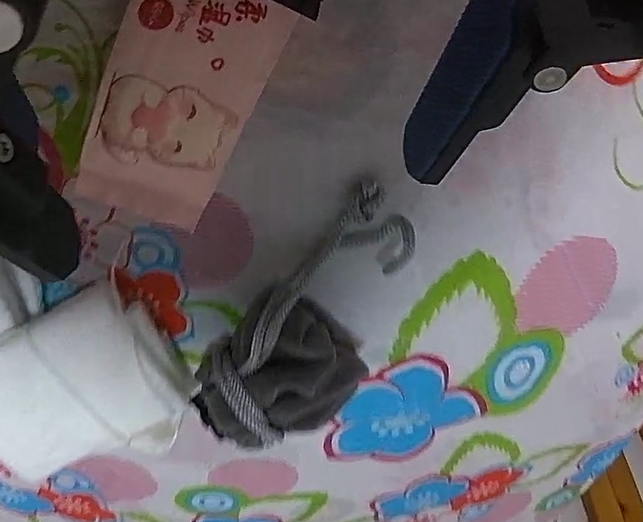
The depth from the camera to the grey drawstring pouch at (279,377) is 15.8 cm.
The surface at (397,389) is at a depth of 22.0 cm.
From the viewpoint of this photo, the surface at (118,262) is 15.4 cm away.
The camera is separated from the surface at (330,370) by 16.1 cm.
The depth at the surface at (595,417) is 27.4 cm.
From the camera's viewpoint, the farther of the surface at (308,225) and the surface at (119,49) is the surface at (308,225).
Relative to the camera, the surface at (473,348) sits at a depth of 20.9 cm.
